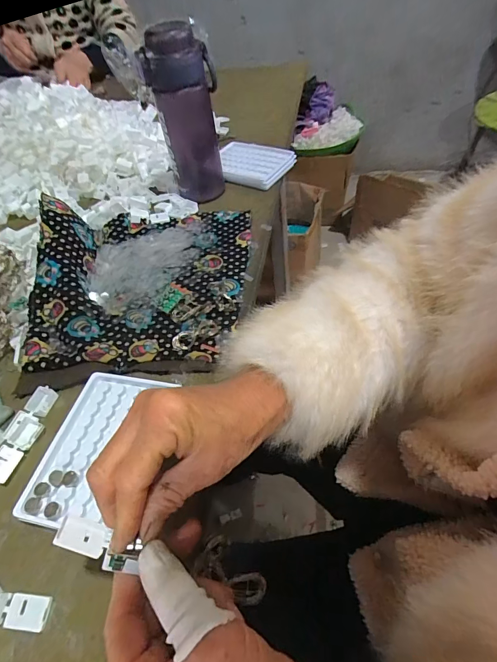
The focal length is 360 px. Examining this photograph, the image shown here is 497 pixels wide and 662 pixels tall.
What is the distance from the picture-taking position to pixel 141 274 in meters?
0.45

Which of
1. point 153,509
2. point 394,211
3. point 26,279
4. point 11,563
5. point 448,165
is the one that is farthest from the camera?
point 448,165

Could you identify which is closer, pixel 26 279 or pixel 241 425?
pixel 241 425

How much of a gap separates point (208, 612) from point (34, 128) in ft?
2.44

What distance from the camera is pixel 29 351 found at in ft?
1.25

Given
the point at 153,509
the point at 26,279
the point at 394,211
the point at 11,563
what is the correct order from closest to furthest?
1. the point at 153,509
2. the point at 11,563
3. the point at 26,279
4. the point at 394,211

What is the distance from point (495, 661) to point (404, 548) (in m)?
0.09

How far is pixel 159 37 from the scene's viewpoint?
16.95 inches

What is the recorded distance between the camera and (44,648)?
0.776 feet

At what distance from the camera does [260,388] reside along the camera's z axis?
0.790ft

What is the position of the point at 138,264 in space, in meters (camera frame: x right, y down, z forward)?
(-0.140, -0.085, 0.461)

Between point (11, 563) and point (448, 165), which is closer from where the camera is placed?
point (11, 563)

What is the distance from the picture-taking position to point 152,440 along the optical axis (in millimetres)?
198

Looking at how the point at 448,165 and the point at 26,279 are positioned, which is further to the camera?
the point at 448,165

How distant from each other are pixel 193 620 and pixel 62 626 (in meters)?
0.13

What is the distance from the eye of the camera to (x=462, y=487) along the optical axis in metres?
0.22

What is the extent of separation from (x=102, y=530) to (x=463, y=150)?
6.783 ft

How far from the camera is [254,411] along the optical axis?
0.23 metres

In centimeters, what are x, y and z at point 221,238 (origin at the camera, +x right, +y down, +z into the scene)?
(-3.6, -12.4, 48.4)

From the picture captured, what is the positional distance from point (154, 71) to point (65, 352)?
0.36 metres

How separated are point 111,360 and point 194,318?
0.10 meters

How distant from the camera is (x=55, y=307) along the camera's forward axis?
0.41m

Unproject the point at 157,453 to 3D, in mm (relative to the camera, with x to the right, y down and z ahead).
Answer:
(-50, 67, 199)
